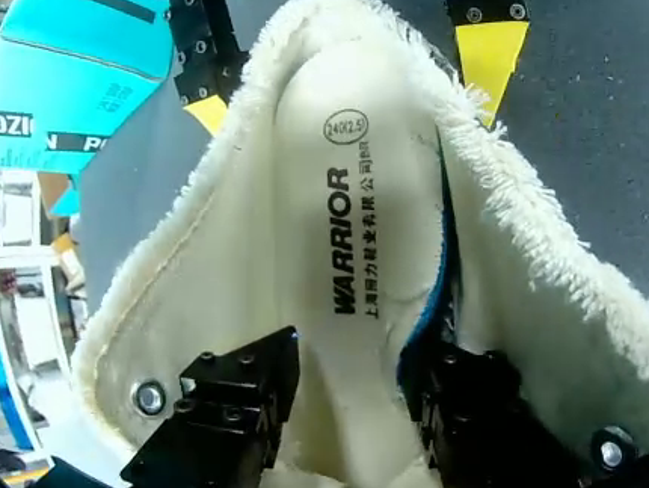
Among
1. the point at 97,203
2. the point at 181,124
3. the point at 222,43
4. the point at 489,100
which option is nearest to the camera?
the point at 489,100

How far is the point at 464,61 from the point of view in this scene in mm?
64

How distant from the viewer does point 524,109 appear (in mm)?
91

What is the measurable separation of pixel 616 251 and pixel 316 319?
0.110 metres

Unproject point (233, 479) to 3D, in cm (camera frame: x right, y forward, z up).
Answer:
(-1.9, 4.9, -4.8)

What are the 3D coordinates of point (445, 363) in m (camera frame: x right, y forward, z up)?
(0.032, 0.078, -0.033)

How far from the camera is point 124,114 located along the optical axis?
0.781 ft

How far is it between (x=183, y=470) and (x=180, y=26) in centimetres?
13.2

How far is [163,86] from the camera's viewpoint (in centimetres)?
21.2

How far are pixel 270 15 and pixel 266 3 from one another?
14 mm

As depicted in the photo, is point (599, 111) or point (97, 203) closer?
point (599, 111)

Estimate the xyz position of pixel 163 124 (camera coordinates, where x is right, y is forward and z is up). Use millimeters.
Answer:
(-125, 210, 88)

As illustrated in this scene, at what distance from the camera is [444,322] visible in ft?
0.312

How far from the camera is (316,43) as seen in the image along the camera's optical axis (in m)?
0.092

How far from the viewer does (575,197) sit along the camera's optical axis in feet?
0.277

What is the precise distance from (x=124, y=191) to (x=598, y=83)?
339mm

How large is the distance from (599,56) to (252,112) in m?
0.131

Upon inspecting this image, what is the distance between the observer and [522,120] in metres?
0.092

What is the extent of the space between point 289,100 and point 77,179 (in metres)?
0.446

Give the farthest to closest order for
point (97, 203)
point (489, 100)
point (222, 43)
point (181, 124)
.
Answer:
point (97, 203)
point (181, 124)
point (222, 43)
point (489, 100)

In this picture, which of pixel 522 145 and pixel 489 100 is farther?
pixel 522 145

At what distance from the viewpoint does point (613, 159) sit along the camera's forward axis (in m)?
0.075

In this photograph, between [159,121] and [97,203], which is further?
[97,203]
